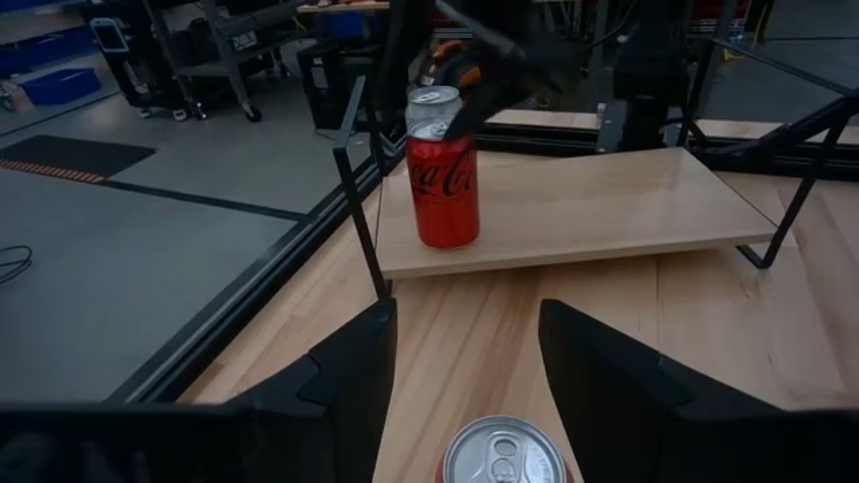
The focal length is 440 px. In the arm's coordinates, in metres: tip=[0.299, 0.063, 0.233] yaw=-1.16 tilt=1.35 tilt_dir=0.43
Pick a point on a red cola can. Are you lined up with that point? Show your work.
Red cola can: at (443, 185)
Spot straight below the gripper: below the picture
Error right in the picture ≈ -0.008 m
Error up in the picture ≈ 0.288 m
Picture right, in the arm's axes = (cos(yaw), sin(yaw)) = (cos(-1.16), sin(-1.16)) = (0.399, -0.917)
Picture up, in the arm's axes = (-sin(yaw), cos(yaw)) = (0.917, 0.399)
Move = error right * picture right + error up * picture up = -0.008 * (0.399, -0.917) + 0.288 * (0.917, 0.399) = (0.261, 0.122) m
Goal = tip + move = (0.299, 0.063) + (0.261, 0.122) = (0.560, 0.185) m
Distance to move = sqrt(0.261^2 + 0.122^2) = 0.288 m
Lined up (within 0.02 m)? 0.288 >= 0.02, so no
